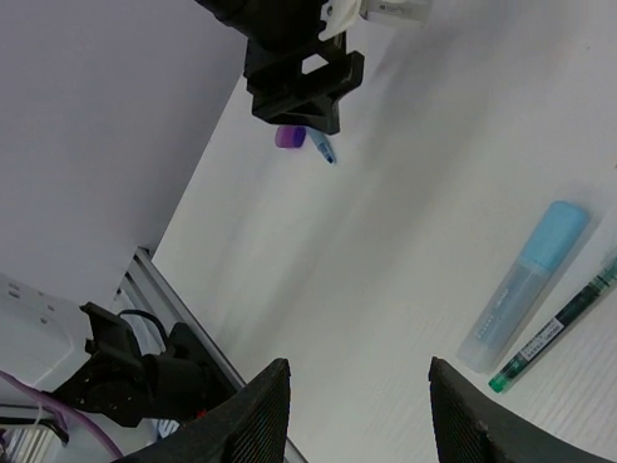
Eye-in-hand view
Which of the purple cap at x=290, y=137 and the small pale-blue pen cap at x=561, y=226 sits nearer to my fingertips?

The small pale-blue pen cap

